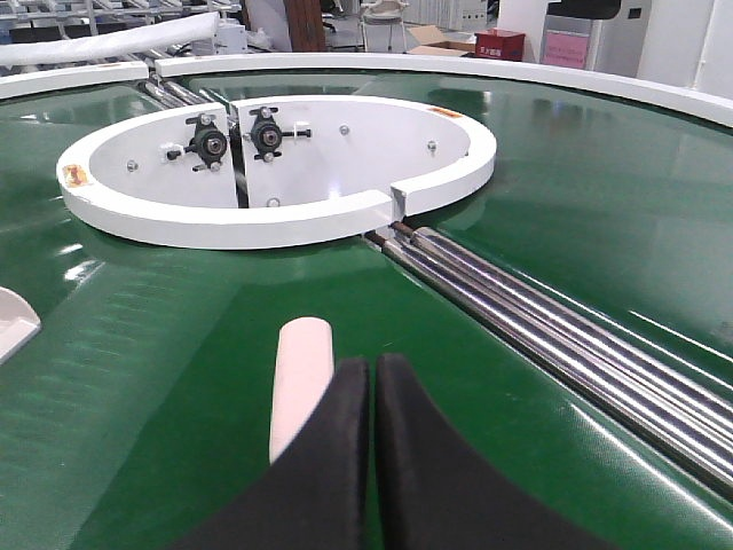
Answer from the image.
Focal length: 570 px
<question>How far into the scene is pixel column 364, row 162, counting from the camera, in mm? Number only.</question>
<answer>1144</answer>
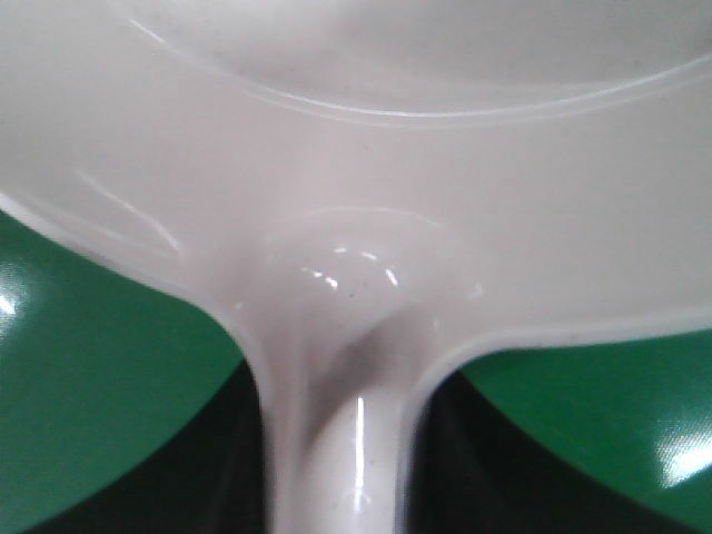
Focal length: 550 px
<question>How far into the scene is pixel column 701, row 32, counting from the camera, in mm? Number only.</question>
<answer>104</answer>
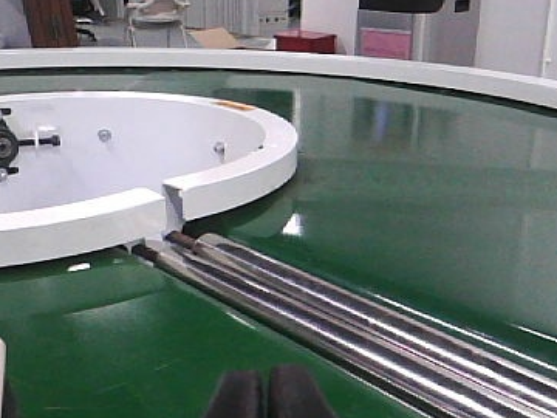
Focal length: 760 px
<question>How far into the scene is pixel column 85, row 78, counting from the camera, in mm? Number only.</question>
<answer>1572</answer>
